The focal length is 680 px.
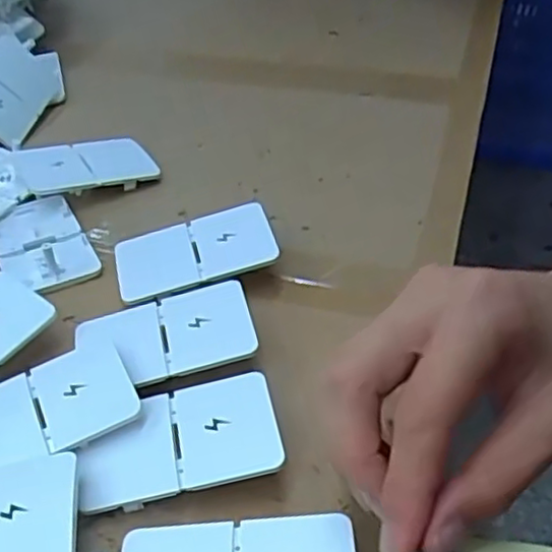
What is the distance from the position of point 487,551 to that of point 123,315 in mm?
200

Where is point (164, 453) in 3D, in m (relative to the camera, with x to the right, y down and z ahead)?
(-0.047, 0.075, 0.271)

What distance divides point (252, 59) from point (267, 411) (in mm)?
398

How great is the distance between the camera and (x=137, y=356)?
31.2cm

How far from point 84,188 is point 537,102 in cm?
157.0

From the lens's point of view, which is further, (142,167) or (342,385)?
(142,167)

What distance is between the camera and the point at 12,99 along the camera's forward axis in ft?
1.645

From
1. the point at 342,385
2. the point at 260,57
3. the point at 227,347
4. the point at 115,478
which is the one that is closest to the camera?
the point at 342,385

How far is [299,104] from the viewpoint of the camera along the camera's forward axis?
0.533 m

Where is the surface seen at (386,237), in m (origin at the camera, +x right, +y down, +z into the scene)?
(0.063, -0.020, 0.422)

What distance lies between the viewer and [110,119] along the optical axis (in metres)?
0.534

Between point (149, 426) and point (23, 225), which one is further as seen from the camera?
point (23, 225)

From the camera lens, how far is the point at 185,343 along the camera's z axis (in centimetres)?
31.8

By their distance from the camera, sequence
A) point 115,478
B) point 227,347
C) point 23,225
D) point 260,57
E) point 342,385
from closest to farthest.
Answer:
point 342,385 < point 115,478 < point 227,347 < point 23,225 < point 260,57

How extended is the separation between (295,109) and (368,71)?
0.094 metres

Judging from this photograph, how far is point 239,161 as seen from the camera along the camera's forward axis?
1.537ft

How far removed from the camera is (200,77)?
56.3cm

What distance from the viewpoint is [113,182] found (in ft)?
1.423

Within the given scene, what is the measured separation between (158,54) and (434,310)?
0.455 meters

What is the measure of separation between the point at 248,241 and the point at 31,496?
18.0cm

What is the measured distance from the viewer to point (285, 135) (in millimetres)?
495

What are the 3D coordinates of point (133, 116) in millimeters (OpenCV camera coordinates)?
(-112, -119, 535)

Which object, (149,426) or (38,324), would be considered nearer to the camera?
(149,426)
